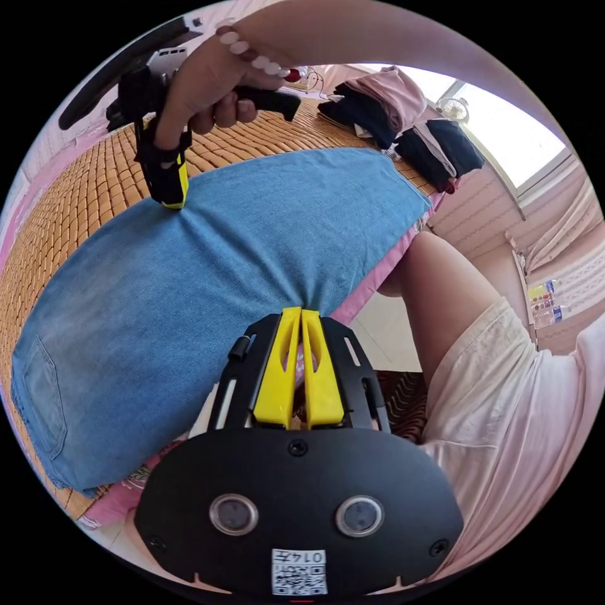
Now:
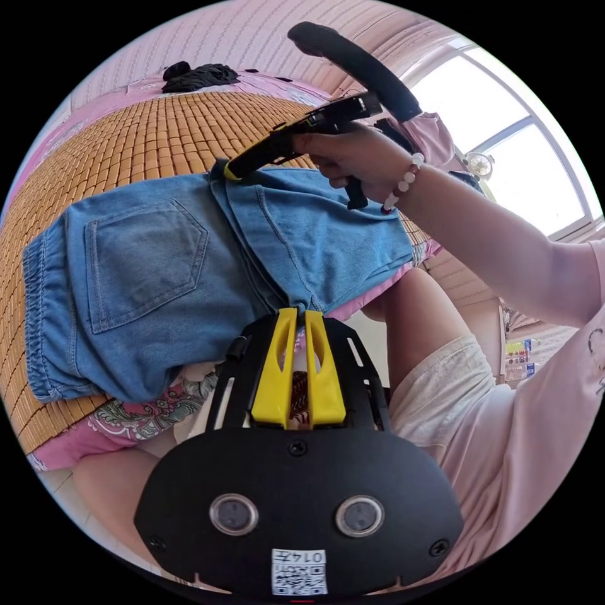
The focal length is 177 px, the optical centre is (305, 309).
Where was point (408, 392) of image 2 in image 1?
[448, 381]
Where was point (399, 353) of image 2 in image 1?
[427, 334]
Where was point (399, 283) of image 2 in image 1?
[409, 253]
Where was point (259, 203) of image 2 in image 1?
moved
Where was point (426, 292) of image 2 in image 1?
[441, 258]
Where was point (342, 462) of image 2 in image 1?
on the gripper
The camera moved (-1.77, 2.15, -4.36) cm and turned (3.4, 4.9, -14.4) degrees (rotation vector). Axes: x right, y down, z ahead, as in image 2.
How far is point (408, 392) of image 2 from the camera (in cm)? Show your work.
Match in image 1: (448, 381)
Lens distortion: too large to triangulate
Depth by eye ≈ 23.1 cm
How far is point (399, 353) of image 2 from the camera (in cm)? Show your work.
Match in image 1: (427, 334)
Lens distortion: too large to triangulate
Depth by eye ≈ 32.5 cm
